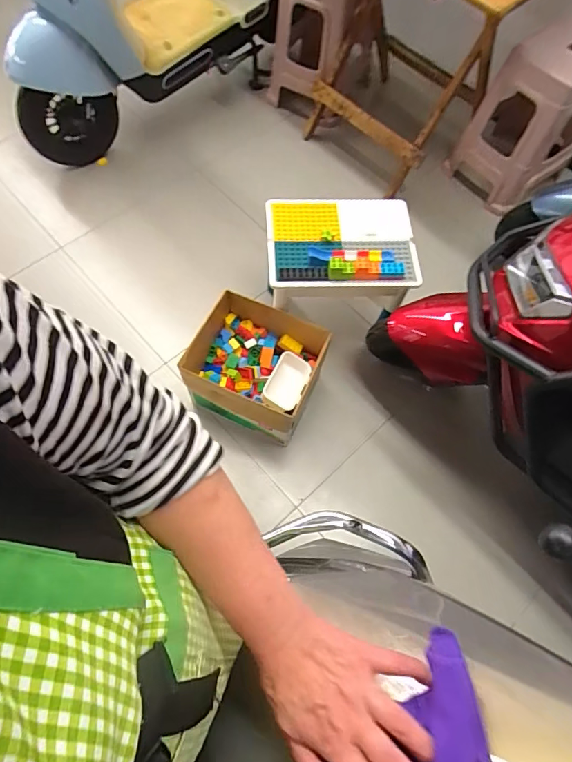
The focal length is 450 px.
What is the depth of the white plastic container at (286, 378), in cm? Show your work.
Edges: (301, 358), (273, 408)
Real span ≈ 16.0 cm
Span in the image = √((301 − 273)² + (408 − 358)²) = 57 px
Distance = focal length × real span ÷ span in the image = 450 × 16.0 ÷ 57 = 126.3 cm
